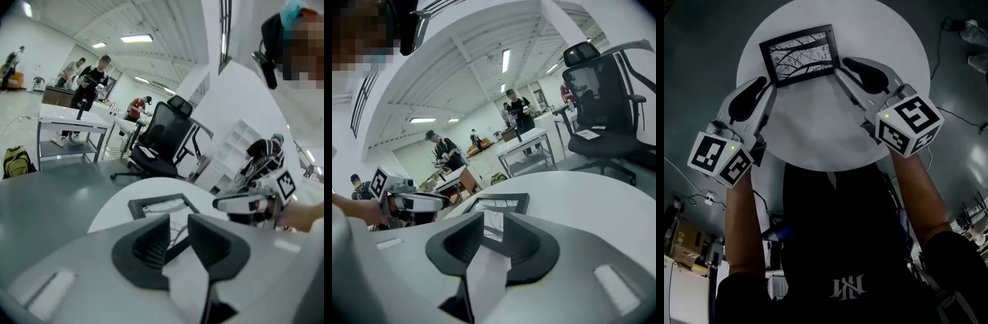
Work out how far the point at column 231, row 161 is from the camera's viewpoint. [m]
2.11

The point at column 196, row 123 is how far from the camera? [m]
1.31

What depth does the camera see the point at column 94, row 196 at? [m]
0.78

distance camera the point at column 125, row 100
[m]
5.36

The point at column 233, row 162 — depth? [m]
2.09

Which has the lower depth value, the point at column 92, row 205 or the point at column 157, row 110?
point at column 92, row 205

